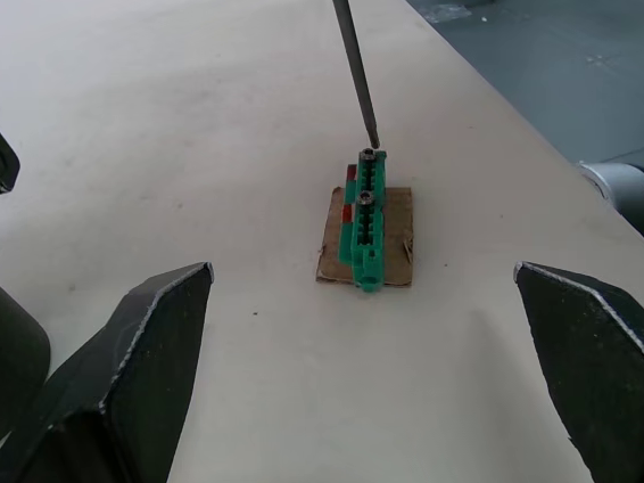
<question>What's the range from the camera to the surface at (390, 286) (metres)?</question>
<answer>0.127 meters</answer>
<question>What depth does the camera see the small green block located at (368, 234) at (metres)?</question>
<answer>0.125 meters</answer>
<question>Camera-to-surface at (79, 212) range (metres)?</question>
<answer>0.169 meters</answer>
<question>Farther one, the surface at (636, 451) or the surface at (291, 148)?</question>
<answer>The surface at (291, 148)</answer>
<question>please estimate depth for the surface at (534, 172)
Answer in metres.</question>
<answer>0.152 meters</answer>
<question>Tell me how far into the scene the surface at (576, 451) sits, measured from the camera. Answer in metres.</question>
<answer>0.091 meters</answer>
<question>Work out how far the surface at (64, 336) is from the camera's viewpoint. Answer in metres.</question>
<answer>0.131 meters</answer>
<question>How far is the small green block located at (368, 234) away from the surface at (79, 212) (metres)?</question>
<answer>0.113 meters</answer>
